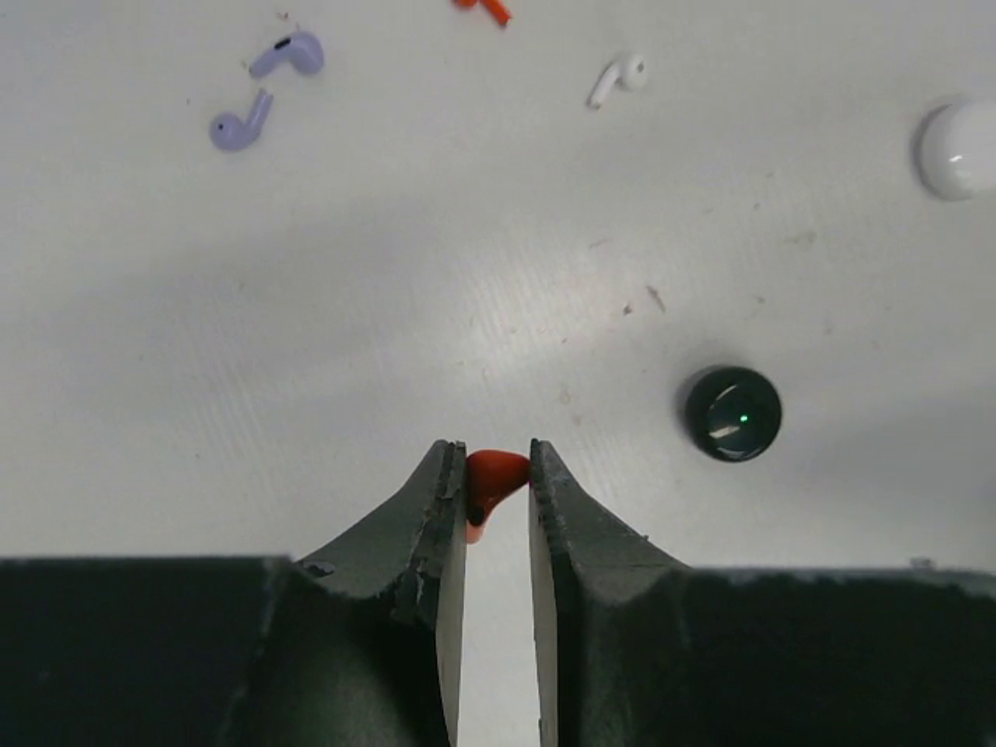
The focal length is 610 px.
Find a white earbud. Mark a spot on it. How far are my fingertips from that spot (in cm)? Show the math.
Where the fingertips would meet: pixel (499, 453), depth ~ 14.9 cm
White earbud: pixel (627, 70), depth ~ 28.5 cm
Ahead = object depth - fingertip depth = 28.5 - 14.9 = 13.6 cm
Right of the fingertips ~ 6.1 cm
Down from the fingertips ~ -16.3 cm
Total distance = sqrt(ahead**2 + right**2 + down**2) = sqrt(13.6**2 + 6.1**2 + (-16.3)**2) = 22.1 cm
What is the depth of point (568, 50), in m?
0.288
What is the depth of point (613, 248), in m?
0.302
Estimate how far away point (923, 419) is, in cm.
33.6
